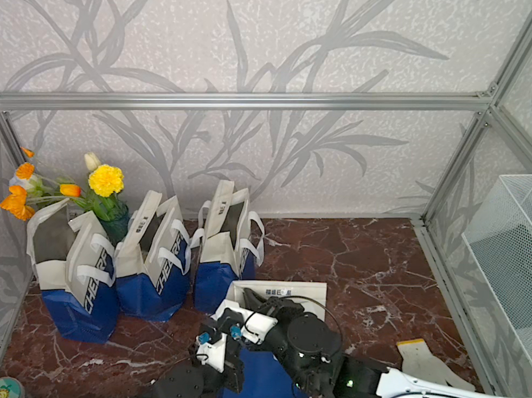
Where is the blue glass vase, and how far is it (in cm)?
(114, 214), 99.6 cm
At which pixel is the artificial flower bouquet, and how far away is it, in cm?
(28, 191), 92.8 cm
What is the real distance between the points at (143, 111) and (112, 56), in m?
0.147
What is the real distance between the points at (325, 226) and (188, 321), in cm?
51.0
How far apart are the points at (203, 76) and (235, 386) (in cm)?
69.6
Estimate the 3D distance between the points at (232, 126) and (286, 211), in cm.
34.4
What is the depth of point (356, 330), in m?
0.984
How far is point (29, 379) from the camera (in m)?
0.907
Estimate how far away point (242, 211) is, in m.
0.879
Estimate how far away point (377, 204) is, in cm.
125.7
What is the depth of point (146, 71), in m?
0.928
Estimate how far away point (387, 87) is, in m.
0.968
